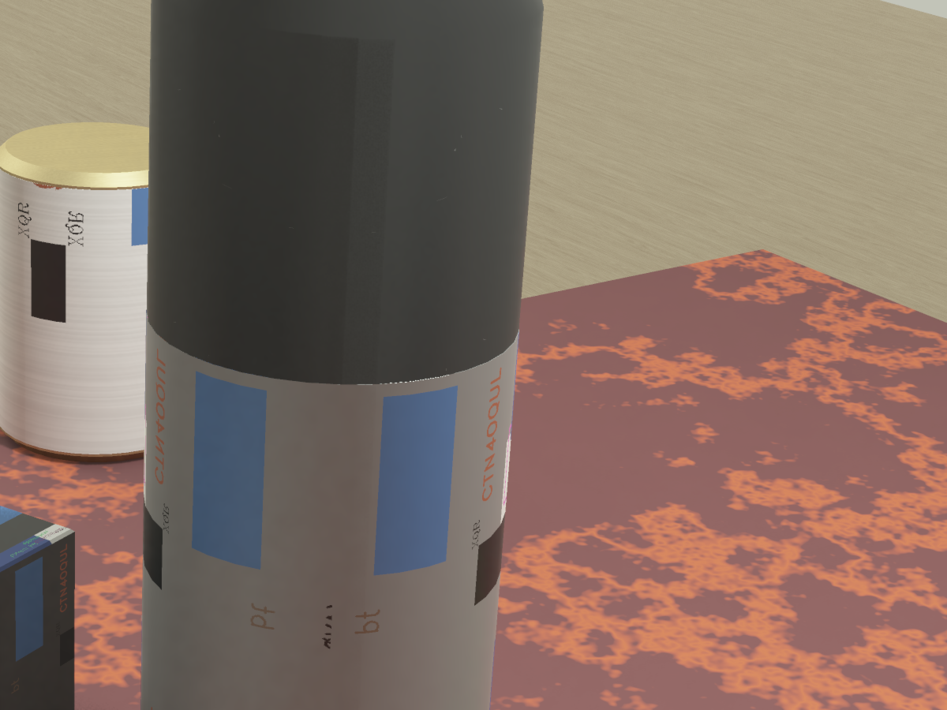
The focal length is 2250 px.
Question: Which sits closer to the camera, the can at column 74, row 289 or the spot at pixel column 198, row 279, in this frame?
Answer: the spot at pixel column 198, row 279

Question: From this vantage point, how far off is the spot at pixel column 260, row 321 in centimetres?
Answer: 49.1 centimetres

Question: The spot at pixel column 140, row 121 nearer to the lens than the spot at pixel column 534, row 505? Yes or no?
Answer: no

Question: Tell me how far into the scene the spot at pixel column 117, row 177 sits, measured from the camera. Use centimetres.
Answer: 78.5 centimetres

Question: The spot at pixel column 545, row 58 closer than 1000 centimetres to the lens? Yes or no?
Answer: yes

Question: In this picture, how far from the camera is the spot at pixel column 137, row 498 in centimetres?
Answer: 79.6 centimetres

